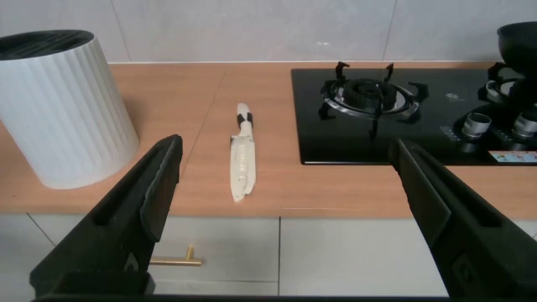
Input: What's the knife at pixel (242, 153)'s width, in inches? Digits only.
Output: 1.6
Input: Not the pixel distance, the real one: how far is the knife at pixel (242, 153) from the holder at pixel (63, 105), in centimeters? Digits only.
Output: 24.9
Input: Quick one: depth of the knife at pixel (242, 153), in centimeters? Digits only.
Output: 43.2
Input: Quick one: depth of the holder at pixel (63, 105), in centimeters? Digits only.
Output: 35.6
